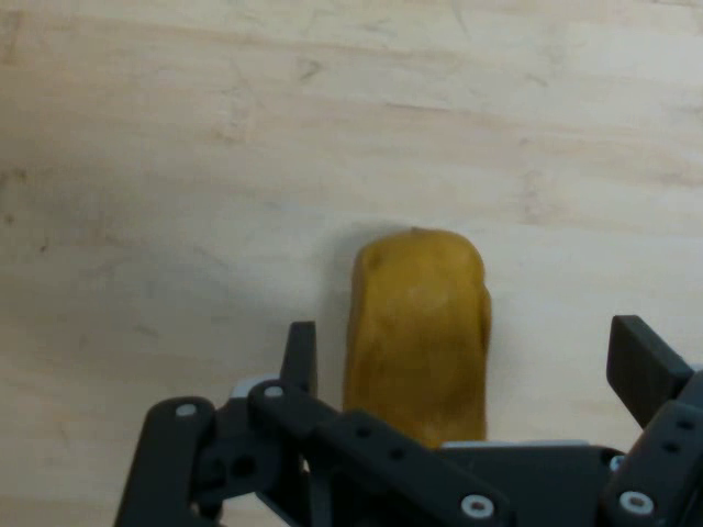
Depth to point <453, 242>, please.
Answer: 9.4 in
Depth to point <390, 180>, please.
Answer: 11.1 in
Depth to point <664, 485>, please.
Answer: 3.8 in
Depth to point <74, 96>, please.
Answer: 10.9 in
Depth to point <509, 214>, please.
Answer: 11.2 in
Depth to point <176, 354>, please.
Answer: 10.1 in
